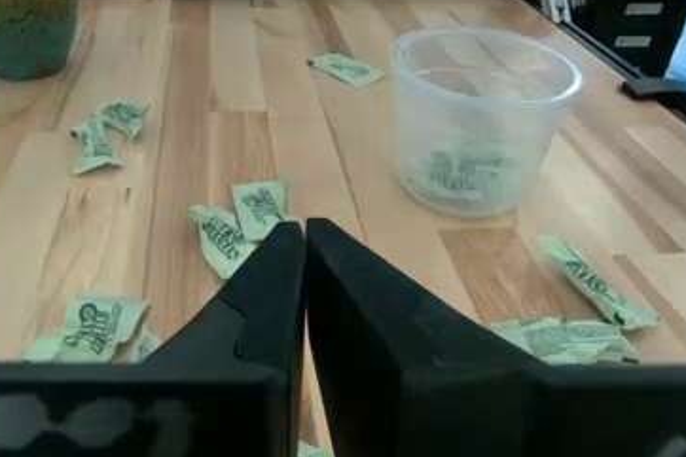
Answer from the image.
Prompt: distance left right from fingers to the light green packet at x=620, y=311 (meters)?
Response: 0.175 m to the right

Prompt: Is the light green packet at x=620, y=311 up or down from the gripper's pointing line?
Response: Down

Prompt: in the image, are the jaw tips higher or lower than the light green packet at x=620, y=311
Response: Higher

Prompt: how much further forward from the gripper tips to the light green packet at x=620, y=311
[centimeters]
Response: Approx. 16.3 cm

